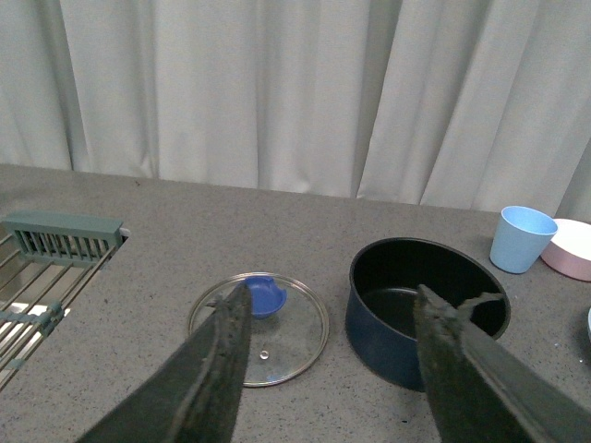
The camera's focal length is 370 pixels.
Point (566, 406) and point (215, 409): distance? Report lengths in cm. Approximately 6.2 cm.
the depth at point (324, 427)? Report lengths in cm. About 34.8 cm.
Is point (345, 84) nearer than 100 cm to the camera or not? Yes.
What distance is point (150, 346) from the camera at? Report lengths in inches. Maybe 16.2 in.
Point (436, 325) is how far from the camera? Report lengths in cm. Estimated at 8.4 cm.
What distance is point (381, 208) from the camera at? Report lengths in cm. Maybe 70.7 cm.
